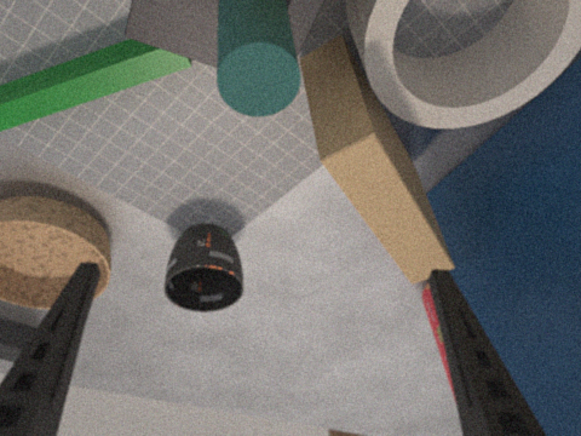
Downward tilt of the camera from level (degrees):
43°
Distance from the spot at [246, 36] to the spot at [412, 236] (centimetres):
14.4cm
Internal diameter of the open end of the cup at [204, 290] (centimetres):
5.2cm
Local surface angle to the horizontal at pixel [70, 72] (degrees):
90°
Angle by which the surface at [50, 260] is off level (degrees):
0°
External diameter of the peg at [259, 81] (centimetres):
2.7cm
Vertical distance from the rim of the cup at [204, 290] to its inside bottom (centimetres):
3.9cm
